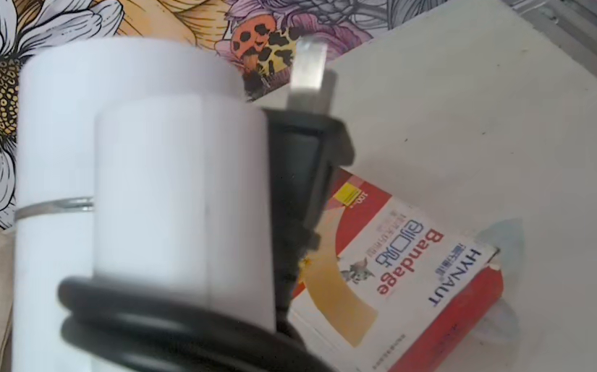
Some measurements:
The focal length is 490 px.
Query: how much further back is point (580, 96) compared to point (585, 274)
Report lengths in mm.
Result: 92 mm
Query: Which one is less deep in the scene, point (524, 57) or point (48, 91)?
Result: Point (48, 91)
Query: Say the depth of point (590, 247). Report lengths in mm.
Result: 337 mm
